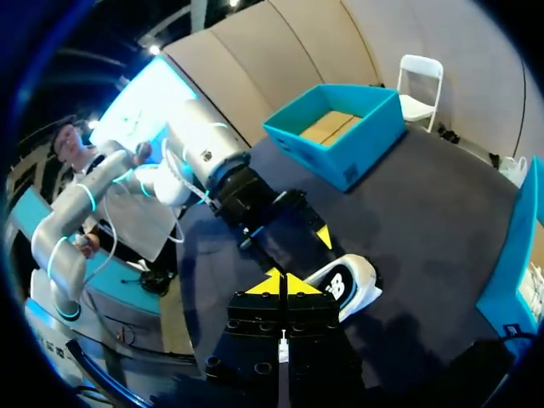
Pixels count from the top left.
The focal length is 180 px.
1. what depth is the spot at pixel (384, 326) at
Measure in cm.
22.7
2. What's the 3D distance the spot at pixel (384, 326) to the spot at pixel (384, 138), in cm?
43.3
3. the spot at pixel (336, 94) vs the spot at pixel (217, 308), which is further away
spot at pixel (336, 94)
